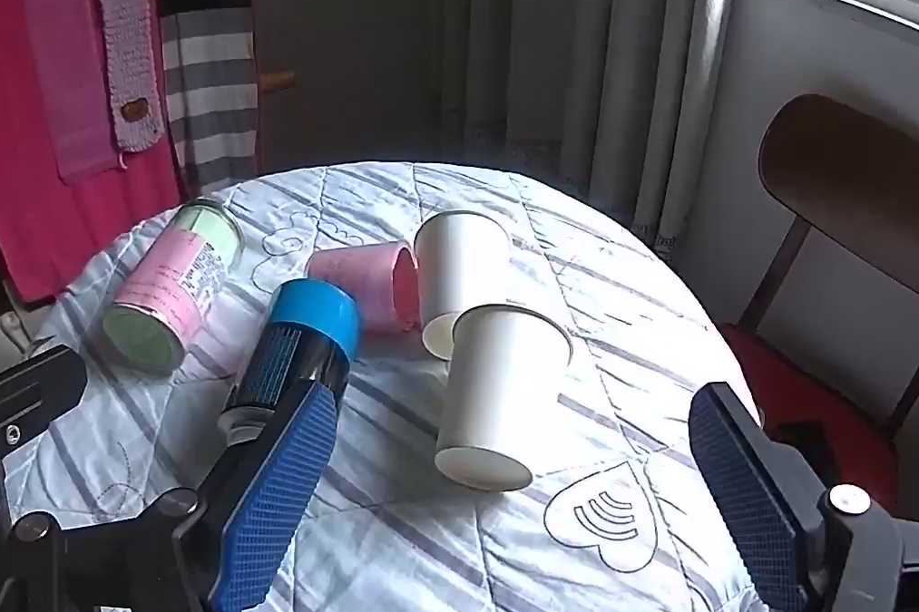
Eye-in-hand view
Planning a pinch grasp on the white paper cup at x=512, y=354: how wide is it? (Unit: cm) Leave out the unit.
5.5
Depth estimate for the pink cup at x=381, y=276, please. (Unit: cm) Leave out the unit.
34.8
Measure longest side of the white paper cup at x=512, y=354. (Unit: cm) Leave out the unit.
10.0
